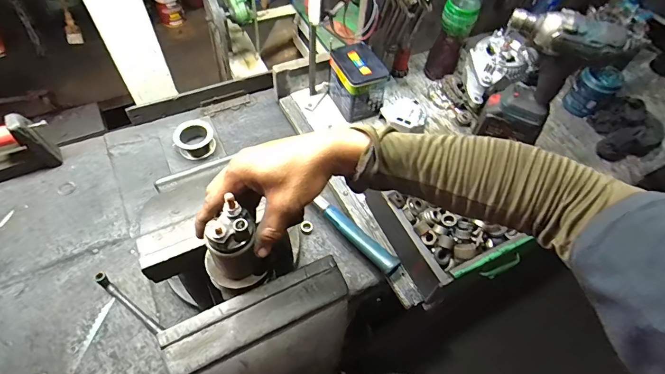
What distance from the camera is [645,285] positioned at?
241 mm

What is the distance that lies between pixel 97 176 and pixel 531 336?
1.38 m

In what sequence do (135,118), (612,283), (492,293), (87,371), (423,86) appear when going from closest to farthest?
1. (612,283)
2. (87,371)
3. (135,118)
4. (423,86)
5. (492,293)

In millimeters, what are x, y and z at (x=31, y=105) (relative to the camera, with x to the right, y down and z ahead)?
(-1093, -297, 1306)

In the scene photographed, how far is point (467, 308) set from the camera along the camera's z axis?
4.245 feet

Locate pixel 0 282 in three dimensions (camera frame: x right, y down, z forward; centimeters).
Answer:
(-60.4, 17.3, 65.5)

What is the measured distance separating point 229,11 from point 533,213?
0.95 meters

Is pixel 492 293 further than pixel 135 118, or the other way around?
pixel 492 293

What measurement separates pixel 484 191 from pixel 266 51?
5.120ft

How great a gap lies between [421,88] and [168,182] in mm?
695

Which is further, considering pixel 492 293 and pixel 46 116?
pixel 492 293

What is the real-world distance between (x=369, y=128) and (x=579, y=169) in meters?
0.19

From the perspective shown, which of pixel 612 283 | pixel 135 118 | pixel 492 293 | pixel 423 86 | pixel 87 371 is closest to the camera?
pixel 612 283

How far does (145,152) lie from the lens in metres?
0.83

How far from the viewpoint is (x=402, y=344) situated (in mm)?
1337

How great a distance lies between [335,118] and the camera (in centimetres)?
88.9

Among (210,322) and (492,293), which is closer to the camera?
(210,322)

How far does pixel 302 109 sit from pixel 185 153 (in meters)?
0.35

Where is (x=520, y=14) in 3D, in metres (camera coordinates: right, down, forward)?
(0.313, -0.286, 0.600)

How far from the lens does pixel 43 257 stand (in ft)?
2.24

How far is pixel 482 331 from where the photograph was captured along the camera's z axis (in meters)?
1.29

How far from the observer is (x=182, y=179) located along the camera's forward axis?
22.34 inches

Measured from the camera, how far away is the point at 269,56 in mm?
1683
